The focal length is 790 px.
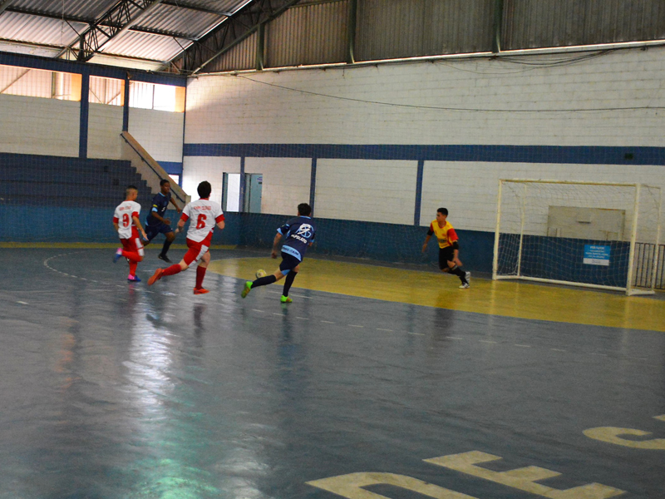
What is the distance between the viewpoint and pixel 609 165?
72.3 ft

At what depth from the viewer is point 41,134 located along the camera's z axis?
3178cm

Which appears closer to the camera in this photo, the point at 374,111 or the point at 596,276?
the point at 596,276

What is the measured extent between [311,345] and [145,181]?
24.1m

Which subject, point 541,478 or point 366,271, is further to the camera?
point 366,271

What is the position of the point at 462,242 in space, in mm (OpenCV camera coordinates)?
(4131, -224, 25178)

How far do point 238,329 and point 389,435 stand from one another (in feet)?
16.8

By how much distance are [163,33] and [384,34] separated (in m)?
10.0

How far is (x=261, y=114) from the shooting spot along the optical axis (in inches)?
1251

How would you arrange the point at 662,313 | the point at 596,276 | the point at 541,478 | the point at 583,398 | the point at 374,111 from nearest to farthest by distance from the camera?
the point at 541,478 < the point at 583,398 < the point at 662,313 < the point at 596,276 < the point at 374,111

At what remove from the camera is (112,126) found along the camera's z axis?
33559 mm

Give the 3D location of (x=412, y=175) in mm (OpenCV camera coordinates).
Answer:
(2694, -2499, 26640)

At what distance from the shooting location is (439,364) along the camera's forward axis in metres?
9.46

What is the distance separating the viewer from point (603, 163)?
22.1 metres

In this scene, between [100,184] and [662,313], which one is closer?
[662,313]

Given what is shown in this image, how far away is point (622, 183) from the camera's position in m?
20.9

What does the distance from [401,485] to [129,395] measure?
9.99 feet

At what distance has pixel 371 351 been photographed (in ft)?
33.2

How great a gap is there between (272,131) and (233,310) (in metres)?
19.1

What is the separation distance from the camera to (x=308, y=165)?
98.2 ft

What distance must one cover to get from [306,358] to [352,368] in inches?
27.9

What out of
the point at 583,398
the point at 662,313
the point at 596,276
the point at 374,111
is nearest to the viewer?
the point at 583,398

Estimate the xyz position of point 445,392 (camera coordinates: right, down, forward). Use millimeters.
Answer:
(1135, 1445, 7989)
